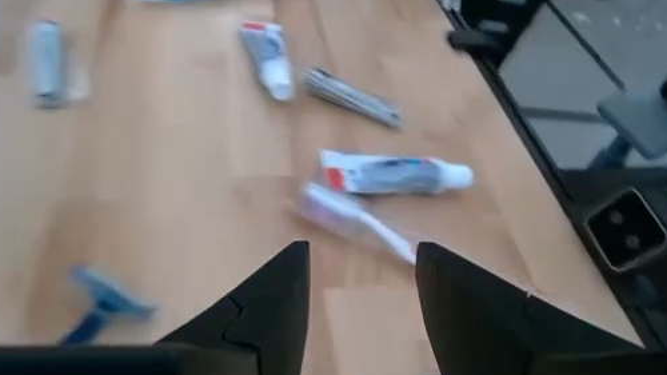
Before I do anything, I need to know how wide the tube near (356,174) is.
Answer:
For the tube near (356,174), the width is 0.9 inches.
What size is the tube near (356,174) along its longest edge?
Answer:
The real-world length of the tube near (356,174) comes to approximately 4.1 inches.
